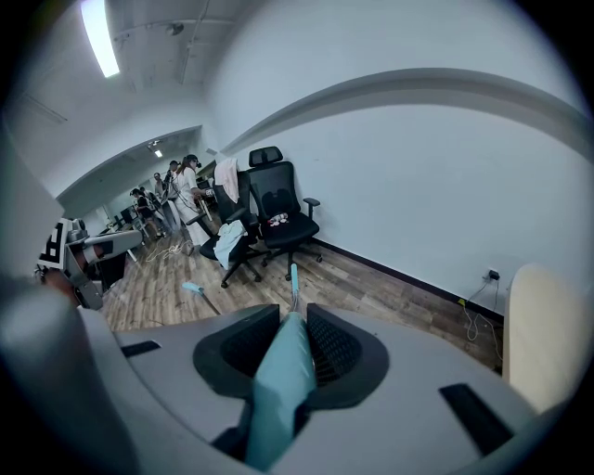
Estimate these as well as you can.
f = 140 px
Q1. How far does the camera sit from the spot at <301, 226>?
A1. 1.29 meters.

Q2. Checking: how far is the spot at <365, 118> from my camera right now?
A2. 0.70 meters.

Q3. Estimate the distance that separates the spot at <408, 148> and the spot at <365, 118>.
A3. 0.34 meters.

Q4. what depth is the spot at <244, 136> at
A4. 1.71 meters.

Q5. Order the spot at <329, 287> and the spot at <408, 148> by distance to the camera: which is closest?
A5. The spot at <408, 148>.

Q6. If I'm looking through this camera, how far away is the spot at <251, 296>?
A6. 1.23 meters.

Q7. Tell me the distance from the viewpoint to the spot at <285, 290>.
A7. 1.24 meters.

